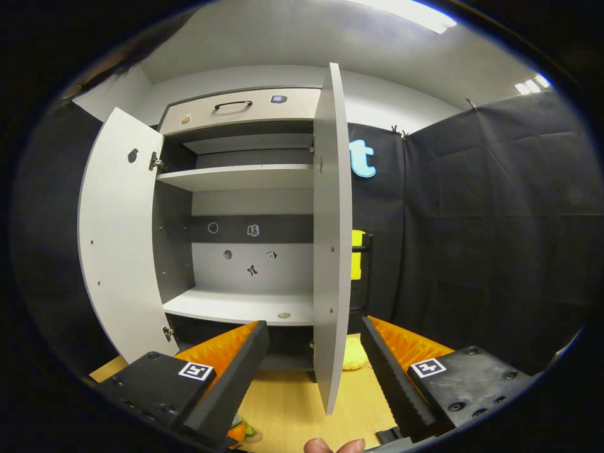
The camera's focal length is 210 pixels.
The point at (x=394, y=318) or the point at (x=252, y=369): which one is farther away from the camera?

point at (x=394, y=318)

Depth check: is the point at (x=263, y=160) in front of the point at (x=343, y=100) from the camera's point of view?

no

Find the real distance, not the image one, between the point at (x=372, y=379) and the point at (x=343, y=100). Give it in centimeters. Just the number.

90.5

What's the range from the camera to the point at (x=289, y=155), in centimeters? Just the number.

77.6

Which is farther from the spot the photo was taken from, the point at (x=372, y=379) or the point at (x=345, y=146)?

point at (x=372, y=379)

